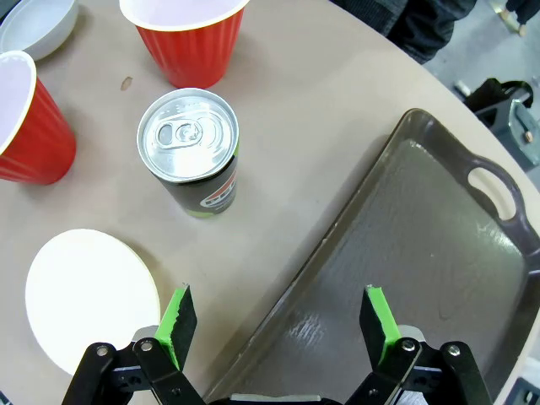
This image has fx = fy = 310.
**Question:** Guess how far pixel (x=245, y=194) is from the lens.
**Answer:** Roughly 25.8 centimetres.

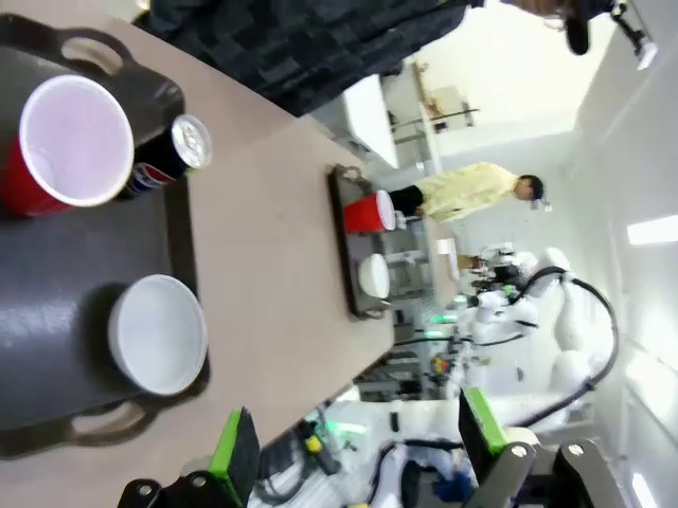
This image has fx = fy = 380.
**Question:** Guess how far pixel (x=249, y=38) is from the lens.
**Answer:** Roughly 58.4 centimetres.

